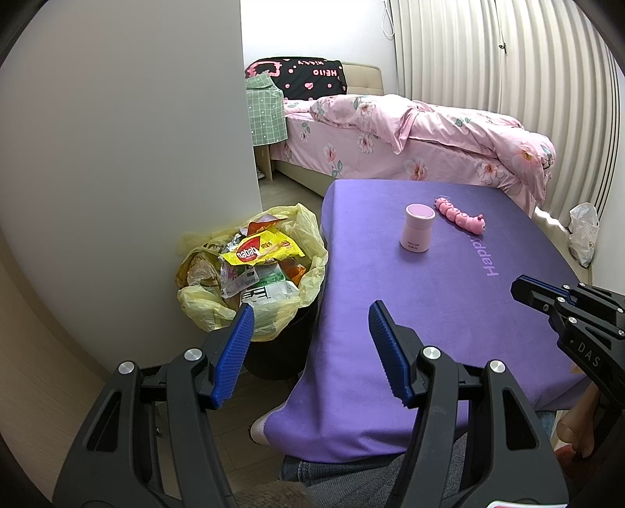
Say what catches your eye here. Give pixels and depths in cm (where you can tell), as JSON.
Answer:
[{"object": "black trash bin", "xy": [279, 344]}, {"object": "yellow snack packet", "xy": [258, 249], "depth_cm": 34.9}, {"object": "yellow bag", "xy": [313, 238], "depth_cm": 38.2}, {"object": "pink bed", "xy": [430, 144], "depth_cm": 74.8}, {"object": "white wall", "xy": [137, 156], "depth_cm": 27.1}, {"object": "purple table", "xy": [391, 297], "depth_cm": 30.6}]

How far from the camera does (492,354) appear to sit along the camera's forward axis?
0.687 feet

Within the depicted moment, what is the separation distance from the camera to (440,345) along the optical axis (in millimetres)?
238

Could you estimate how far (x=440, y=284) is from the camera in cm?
31.3

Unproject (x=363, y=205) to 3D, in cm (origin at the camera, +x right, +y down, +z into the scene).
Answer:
(11.6, -9.5, 50.8)

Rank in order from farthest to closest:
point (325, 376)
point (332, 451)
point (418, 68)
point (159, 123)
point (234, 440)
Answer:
1. point (418, 68)
2. point (234, 440)
3. point (159, 123)
4. point (325, 376)
5. point (332, 451)

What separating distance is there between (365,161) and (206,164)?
907 millimetres

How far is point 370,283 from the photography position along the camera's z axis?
13.03 inches

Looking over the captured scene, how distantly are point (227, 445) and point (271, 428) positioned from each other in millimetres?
531

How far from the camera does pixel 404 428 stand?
167 mm

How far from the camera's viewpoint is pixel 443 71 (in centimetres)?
181.0

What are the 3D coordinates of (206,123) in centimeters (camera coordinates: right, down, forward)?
(-16.1, -19.5, 30.9)

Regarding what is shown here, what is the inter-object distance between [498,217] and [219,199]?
61.1 cm

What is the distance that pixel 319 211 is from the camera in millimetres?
1479

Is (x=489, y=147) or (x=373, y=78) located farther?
(x=373, y=78)

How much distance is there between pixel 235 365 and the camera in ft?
0.267

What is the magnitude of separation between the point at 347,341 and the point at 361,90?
2646 millimetres

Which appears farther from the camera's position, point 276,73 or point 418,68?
point 418,68
